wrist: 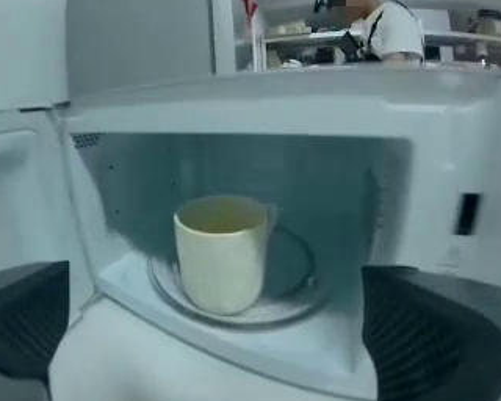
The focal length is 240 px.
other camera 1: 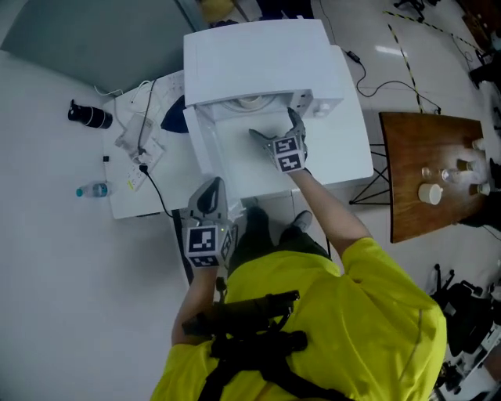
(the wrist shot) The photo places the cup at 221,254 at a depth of 192 mm.
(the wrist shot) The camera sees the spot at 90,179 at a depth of 229 mm.
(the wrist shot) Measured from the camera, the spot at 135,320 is 256 mm away.
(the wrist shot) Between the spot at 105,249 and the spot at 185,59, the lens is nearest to the spot at 105,249.
